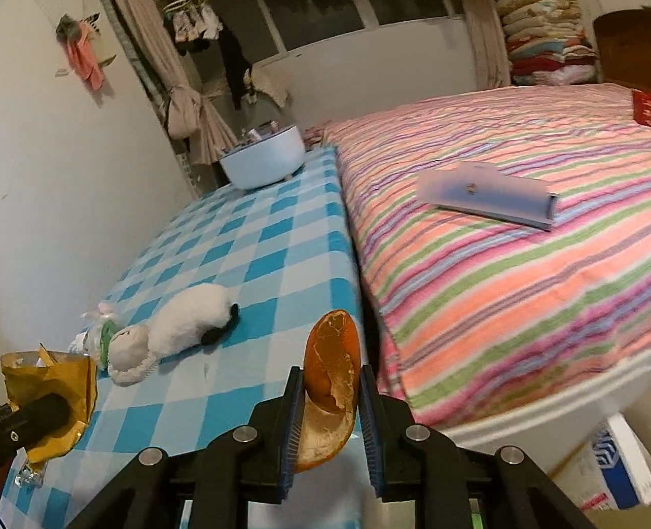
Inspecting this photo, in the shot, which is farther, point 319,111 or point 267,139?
point 319,111

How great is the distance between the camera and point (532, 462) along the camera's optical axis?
55 mm

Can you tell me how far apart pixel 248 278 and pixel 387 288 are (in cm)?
17.5

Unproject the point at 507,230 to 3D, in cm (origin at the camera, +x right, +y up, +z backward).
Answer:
(17.7, 3.7, -26.7)

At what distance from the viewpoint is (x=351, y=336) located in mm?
113

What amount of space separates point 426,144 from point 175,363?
24.25 inches

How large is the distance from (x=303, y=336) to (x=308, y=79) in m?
2.58

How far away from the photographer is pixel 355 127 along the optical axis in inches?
43.61

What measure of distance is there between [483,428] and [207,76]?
2395mm

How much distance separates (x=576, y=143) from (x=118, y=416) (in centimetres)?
78.5

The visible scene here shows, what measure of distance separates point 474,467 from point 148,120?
1.75m

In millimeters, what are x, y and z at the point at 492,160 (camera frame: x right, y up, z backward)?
(259, 169, -420)

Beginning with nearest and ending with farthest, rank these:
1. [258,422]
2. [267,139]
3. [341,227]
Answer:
[258,422] < [341,227] < [267,139]

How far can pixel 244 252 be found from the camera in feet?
1.51

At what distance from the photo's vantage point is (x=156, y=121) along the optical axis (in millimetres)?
1373

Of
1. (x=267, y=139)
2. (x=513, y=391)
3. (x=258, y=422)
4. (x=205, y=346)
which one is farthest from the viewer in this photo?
(x=267, y=139)

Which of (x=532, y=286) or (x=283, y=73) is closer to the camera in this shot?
(x=532, y=286)

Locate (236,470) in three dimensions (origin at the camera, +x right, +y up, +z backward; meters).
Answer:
(-0.021, -0.048, -0.059)

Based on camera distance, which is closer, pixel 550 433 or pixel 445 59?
pixel 550 433

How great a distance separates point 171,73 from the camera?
1.34 m

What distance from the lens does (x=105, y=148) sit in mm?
946

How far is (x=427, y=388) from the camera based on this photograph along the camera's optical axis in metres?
0.21

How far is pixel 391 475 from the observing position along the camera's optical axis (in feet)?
0.19
